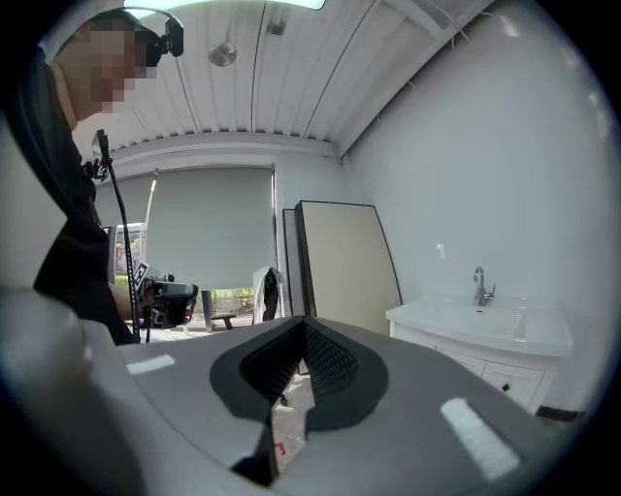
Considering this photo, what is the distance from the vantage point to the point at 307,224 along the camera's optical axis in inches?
51.68

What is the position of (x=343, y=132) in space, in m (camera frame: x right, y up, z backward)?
(0.529, 1.626, -1.744)

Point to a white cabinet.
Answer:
(500, 379)

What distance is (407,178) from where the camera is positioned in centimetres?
118.3

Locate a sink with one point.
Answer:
(485, 325)

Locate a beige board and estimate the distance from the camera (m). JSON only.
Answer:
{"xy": [344, 266], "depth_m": 1.265}

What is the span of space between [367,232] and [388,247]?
1.003 feet

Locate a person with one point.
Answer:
(80, 271)

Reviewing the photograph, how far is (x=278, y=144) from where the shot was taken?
1.72 metres

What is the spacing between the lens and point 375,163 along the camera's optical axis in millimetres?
1551

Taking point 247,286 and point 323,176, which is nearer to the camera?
point 247,286

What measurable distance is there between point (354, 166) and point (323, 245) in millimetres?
1425

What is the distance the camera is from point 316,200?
1867 millimetres

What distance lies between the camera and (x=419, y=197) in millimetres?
1086

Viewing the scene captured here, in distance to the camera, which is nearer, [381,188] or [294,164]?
[381,188]

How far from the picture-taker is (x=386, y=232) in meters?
1.50

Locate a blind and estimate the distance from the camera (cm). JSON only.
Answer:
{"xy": [209, 228], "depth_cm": 159.6}

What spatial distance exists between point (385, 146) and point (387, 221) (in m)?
0.86

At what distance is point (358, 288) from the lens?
1231 millimetres

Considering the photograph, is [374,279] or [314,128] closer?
[374,279]

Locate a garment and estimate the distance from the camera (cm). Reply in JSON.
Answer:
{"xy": [267, 290], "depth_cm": 117.1}

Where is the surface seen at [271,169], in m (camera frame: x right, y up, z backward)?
(-0.516, 1.116, -1.944)

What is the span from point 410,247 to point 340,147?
1.73 meters
